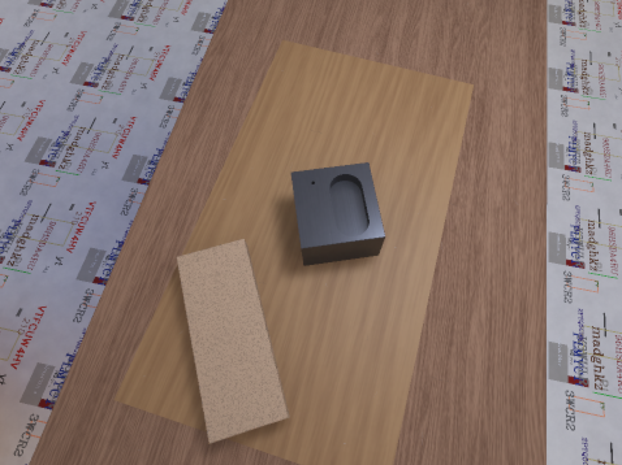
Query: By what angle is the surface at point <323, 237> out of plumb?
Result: roughly 90 deg
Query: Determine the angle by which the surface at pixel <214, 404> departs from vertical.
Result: roughly 90 deg
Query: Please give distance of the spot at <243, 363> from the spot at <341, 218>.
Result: roughly 8.3in
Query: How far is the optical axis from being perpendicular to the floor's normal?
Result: roughly 67 deg
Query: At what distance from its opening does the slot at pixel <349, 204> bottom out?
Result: roughly 0.7in
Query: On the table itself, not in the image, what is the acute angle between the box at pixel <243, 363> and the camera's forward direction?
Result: roughly 12 deg
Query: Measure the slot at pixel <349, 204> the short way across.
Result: roughly 1.7in
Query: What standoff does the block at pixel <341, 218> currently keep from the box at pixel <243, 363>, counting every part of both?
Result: roughly 2.6in
